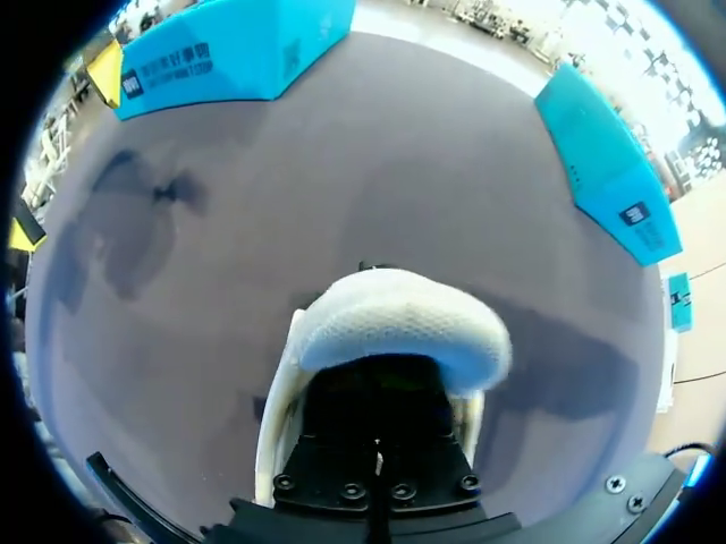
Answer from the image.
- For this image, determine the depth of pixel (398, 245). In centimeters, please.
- It's roughly 17.3 centimeters from the lens.
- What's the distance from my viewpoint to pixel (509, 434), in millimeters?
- I'd estimate 153 millimeters.
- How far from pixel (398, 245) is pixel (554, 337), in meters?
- I'd say 0.178 meters.
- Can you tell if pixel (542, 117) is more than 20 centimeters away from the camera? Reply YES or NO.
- YES
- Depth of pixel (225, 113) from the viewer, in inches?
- I'd say 6.9 inches.
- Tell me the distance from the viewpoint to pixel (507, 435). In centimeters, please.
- Its depth is about 15.2 centimeters.
